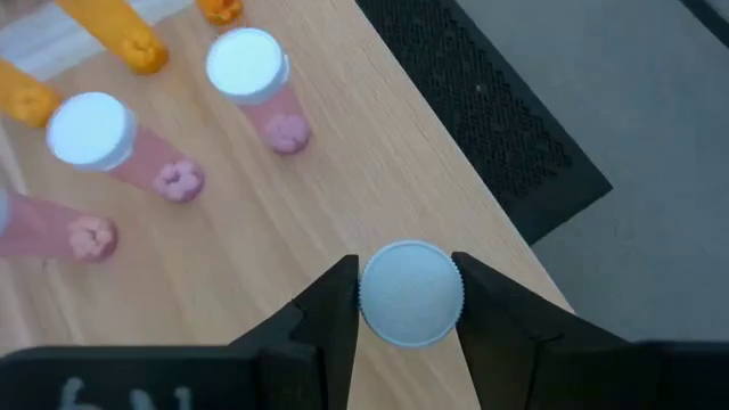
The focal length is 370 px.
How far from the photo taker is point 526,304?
7.2cm

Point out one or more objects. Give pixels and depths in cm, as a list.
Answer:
- white-capped bottle [410, 292]: 9.1 cm
- shelf [343, 171]: 18.0 cm
- pink bottles [256, 84]: 12.4 cm

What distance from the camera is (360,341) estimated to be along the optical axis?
0.162 m

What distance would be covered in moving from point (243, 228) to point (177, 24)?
124 millimetres

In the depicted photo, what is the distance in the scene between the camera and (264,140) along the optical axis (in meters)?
0.182

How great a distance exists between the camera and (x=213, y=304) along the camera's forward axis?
0.550 ft

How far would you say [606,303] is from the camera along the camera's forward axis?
3.664 ft

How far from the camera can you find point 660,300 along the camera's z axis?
3.641 feet

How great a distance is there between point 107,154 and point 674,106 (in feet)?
5.184

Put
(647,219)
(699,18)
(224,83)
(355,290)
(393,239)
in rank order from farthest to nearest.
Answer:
(699,18) > (647,219) > (393,239) > (224,83) > (355,290)

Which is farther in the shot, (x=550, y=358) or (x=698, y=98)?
(x=698, y=98)

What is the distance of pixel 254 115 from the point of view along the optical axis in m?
0.143

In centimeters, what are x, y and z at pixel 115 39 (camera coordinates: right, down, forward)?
(-12.2, -8.0, 17.6)

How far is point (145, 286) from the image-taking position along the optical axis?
0.560ft

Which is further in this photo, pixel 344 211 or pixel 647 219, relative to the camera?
pixel 647 219

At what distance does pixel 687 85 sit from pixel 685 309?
0.733m

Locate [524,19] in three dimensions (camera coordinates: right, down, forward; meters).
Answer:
(0.543, -0.651, 1.282)

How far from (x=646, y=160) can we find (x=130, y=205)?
143.6 centimetres
